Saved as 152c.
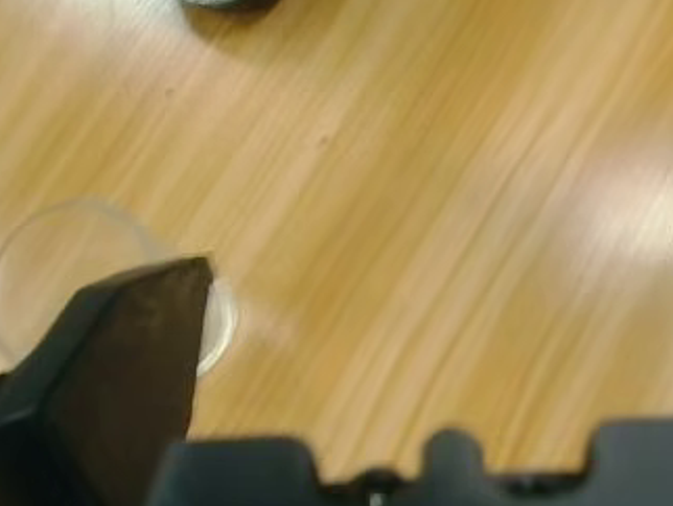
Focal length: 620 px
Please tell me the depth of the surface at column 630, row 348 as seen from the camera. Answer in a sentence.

The surface at column 630, row 348 sits about 28.2 centimetres away.

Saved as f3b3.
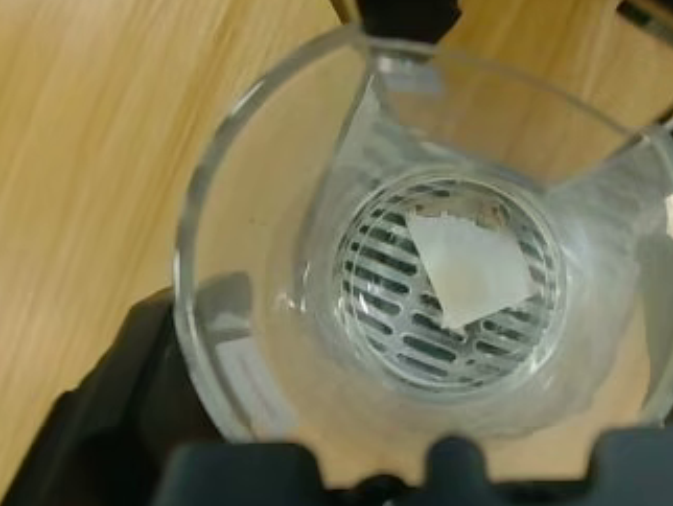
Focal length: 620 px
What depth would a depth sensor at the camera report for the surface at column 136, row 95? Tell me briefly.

Maybe 21.1 centimetres.

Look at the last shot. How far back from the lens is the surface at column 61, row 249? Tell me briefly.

Estimated at 21.2 centimetres.

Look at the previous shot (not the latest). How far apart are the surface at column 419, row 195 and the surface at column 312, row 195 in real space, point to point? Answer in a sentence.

That's roughly 5.8 centimetres.

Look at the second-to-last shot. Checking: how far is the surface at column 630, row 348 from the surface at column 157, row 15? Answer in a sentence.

That's roughly 33.1 centimetres.

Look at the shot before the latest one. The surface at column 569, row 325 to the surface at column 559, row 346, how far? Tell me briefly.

1.2 centimetres

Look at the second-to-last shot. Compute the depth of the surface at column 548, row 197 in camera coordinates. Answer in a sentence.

I'd estimate 31.3 centimetres.

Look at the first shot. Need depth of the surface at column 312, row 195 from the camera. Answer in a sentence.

It's about 34.8 centimetres away.

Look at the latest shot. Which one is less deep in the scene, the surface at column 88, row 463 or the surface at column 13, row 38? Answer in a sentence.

The surface at column 88, row 463 is nearer.

